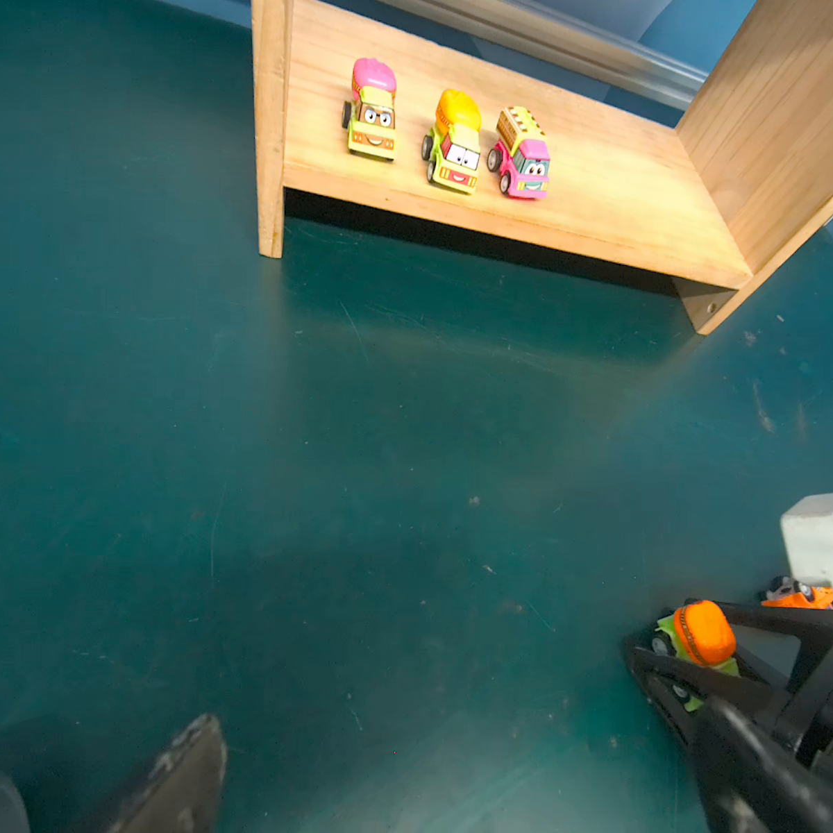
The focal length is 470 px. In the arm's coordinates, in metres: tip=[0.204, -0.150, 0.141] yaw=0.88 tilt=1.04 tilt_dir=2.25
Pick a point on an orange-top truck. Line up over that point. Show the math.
Orange-top truck: at (452, 146)
Where the gripper would land: (349, 745)
Gap right in the image ~ 0.015 m
Gap up in the image ~ 0.286 m
Image right, in the arm's axes = (cos(yaw), sin(yaw)) = (cos(0.88), sin(0.88)) = (0.637, 0.771)
Image up, in the arm's axes = (-sin(yaw), cos(yaw)) = (-0.771, 0.637)
Move = gap right * image right + gap up * image up = 0.015 * (0.637, 0.771) + 0.286 * (-0.771, 0.637) = (-0.211, 0.194) m
Goal = tip + move = (0.204, -0.150) + (-0.211, 0.194) = (-0.007, 0.044) m
Distance to move = sqrt((-0.211)**2 + 0.194**2) = 0.287 m
Lined up to begin with (within 0.02 m)? 0.287 >= 0.02, so no
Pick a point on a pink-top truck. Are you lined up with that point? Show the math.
Pink-top truck: at (521, 157)
Where the gripper would land: (349, 745)
Gap right in the image ~ 0.062 m
Gap up in the image ~ 0.300 m
Image right, in the arm's axes = (cos(yaw), sin(yaw)) = (cos(0.88), sin(0.88)) = (0.637, 0.771)
Image up, in the arm's axes = (-sin(yaw), cos(yaw)) = (-0.771, 0.637)
Move = gap right * image right + gap up * image up = 0.062 * (0.637, 0.771) + 0.300 * (-0.771, 0.637) = (-0.192, 0.239) m
Goal = tip + move = (0.204, -0.150) + (-0.192, 0.239) = (0.012, 0.089) m
Distance to move = sqrt((-0.192)**2 + 0.239**2) = 0.307 m
Lined up (within 0.02 m)? 0.307 >= 0.02, so no
